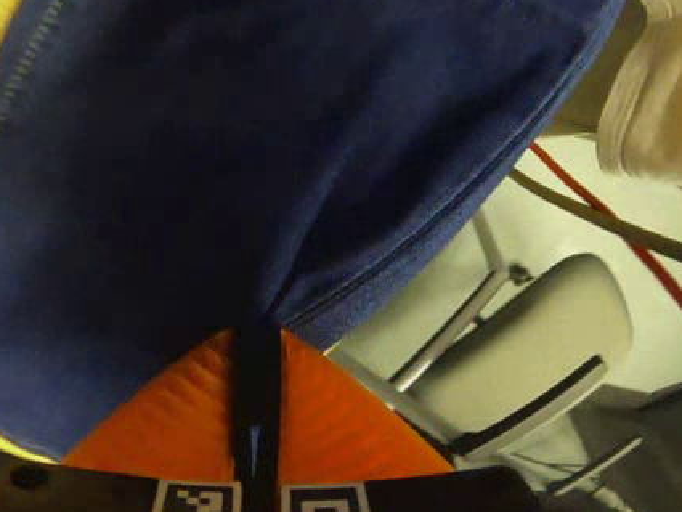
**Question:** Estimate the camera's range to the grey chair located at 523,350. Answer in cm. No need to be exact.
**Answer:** 80

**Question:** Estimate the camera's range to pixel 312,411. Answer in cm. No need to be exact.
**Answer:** 11

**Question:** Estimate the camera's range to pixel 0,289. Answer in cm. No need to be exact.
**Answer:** 19

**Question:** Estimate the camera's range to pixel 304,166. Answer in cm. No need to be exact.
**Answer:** 18

